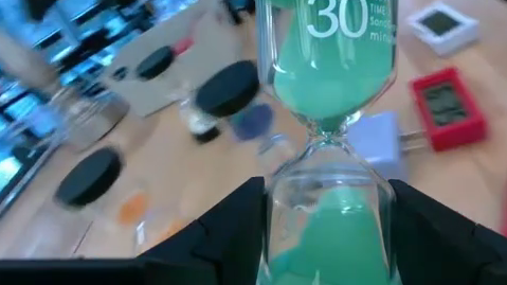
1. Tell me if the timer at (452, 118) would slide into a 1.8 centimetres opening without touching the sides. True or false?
False.
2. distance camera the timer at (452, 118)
It's roughly 224 millimetres from the lens.
